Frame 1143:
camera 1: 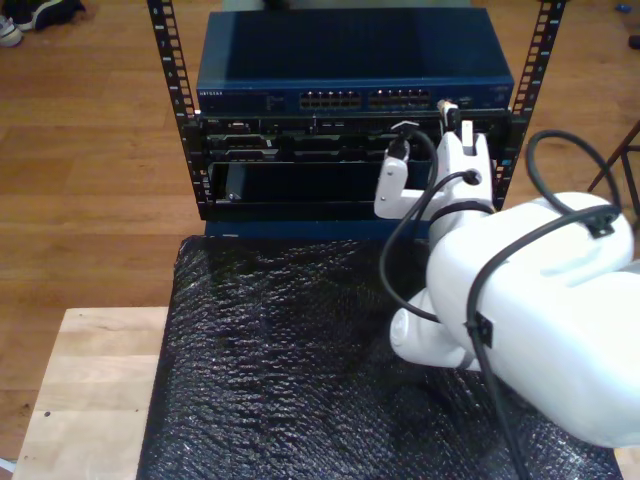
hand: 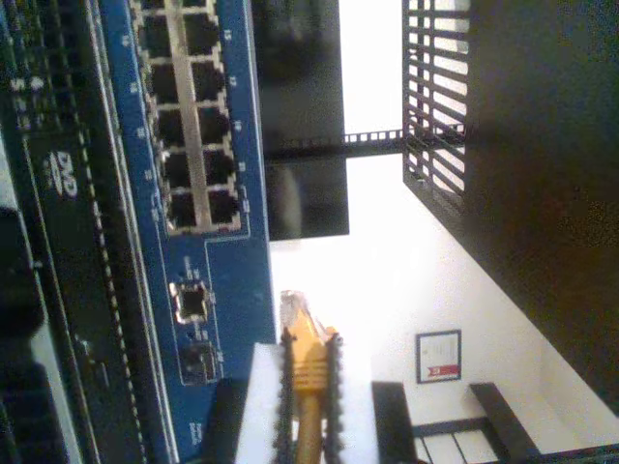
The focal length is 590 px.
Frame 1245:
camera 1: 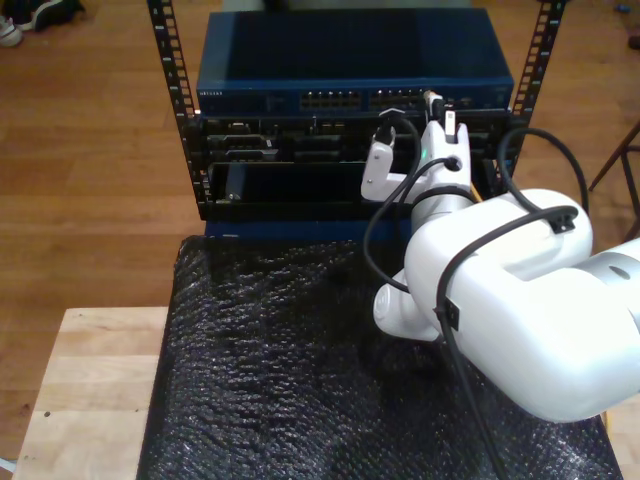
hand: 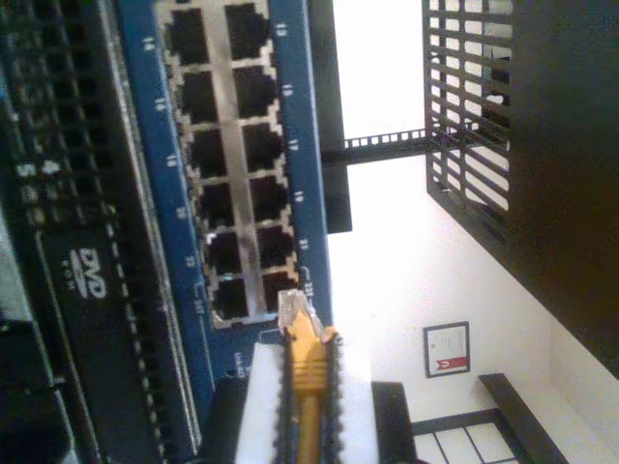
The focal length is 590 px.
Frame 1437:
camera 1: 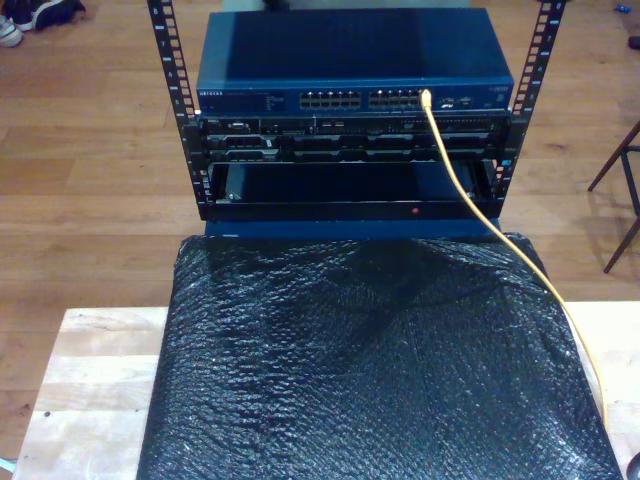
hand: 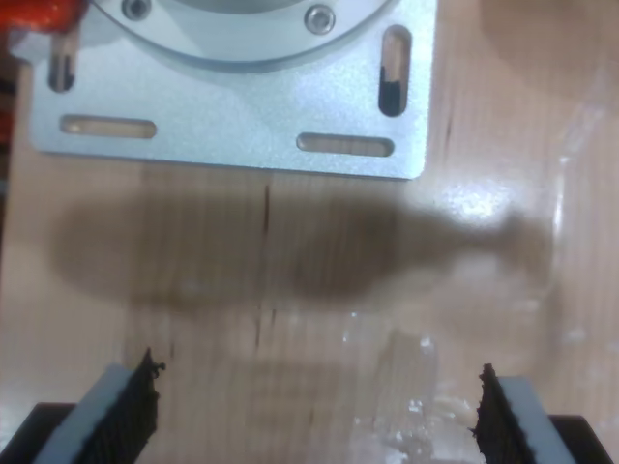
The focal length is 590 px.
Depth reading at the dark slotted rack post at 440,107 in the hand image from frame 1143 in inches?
It's 19.7 in away.
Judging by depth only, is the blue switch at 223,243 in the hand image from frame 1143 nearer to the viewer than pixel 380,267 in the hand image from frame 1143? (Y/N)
Y.
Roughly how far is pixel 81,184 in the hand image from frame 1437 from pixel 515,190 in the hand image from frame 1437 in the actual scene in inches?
The distance is about 5.8 in.
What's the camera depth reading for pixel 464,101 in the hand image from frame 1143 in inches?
Somewhere near 17.3 in.
